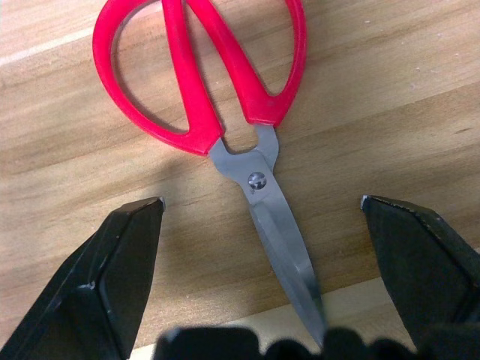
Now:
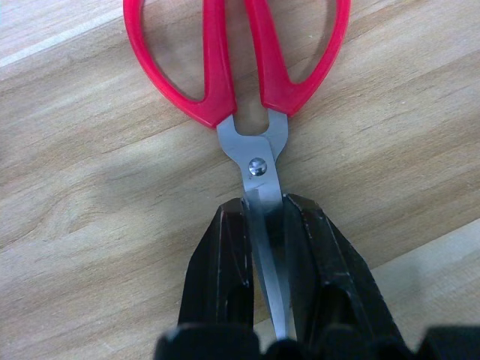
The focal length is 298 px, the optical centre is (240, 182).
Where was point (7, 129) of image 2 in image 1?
out of view
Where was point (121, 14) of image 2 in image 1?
[54, 46]
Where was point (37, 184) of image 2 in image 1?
out of view
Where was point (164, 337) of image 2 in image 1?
on the gripper
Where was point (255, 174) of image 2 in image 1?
moved
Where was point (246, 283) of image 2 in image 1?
on the gripper
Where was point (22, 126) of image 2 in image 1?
out of view
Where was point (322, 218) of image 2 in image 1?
on the gripper
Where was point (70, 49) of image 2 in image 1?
[5, 74]
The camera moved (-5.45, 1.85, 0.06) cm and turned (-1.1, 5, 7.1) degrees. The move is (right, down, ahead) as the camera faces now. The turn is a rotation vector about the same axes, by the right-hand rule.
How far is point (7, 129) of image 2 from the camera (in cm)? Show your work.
In image 1: out of view, so can't triangulate
Estimated depth ≈ 12.1 cm
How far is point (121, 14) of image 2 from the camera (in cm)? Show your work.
In image 1: (54, 46)
Lens distortion: small
Corrected for the turn = (54, 46) rotated by (1.1, -5, -7.1) degrees = (-4, 58)
Shift in x = -4 - 121 = -125 px
Pixels from centre = -4 - 240 = -244 px
Depth = (focal length · move right - pixels from centre · move ahead) / shift = (298 · (-5.45) - (-244) · 0.06) / (-125) = (-1624.1 - (-14.64)) / (-125) = -1609.46 / (-125) = 12.9 cm
